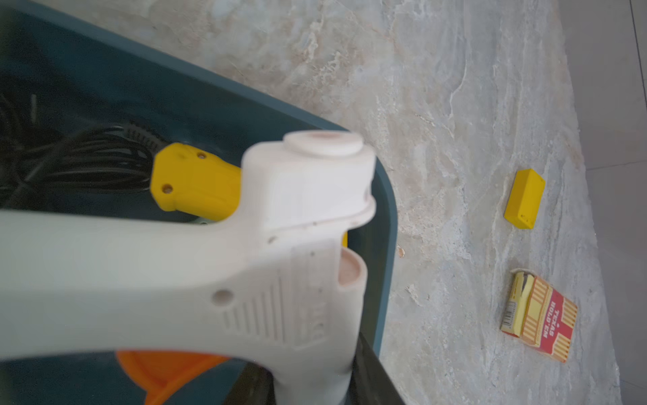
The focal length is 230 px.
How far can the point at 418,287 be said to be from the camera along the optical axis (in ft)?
0.681

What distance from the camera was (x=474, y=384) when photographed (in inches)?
9.08

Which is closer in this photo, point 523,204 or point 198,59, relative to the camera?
point 198,59

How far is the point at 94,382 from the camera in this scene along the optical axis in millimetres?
130

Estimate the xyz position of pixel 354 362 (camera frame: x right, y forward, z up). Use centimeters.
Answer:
(1.3, 7.5, -4.7)

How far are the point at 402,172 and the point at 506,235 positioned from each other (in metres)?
0.152

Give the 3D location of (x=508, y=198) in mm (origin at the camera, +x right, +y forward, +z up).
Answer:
(218, 253, 15)

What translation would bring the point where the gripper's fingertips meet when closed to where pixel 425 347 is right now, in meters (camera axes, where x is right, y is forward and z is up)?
(0.103, 0.114, -0.066)

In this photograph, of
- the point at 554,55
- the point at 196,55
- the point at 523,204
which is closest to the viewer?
the point at 196,55

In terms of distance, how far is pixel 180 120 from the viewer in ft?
0.439

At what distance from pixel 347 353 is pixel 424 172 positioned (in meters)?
0.189

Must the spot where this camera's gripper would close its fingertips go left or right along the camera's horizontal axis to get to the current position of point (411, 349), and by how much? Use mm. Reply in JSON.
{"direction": "right", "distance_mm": 88}

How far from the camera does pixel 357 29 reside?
193 millimetres

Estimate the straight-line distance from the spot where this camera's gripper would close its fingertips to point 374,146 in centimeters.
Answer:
15.3

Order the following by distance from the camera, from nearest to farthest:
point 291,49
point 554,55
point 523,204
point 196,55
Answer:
1. point 196,55
2. point 291,49
3. point 523,204
4. point 554,55

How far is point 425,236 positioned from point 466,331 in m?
0.105

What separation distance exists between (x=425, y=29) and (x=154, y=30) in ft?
0.751

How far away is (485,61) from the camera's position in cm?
24.5

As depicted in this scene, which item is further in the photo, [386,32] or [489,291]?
[489,291]

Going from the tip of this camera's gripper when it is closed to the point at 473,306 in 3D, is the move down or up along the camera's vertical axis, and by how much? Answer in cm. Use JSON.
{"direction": "down", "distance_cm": 3.9}

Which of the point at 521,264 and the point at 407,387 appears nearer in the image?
the point at 407,387

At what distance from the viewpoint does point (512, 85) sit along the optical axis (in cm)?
25.9

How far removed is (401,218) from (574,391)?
0.345m

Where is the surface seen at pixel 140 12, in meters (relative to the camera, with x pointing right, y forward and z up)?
(-0.108, 0.140, 0.116)

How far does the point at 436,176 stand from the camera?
21.8 cm

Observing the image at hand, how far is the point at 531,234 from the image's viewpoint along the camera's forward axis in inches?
10.44

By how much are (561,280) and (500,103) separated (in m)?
0.222
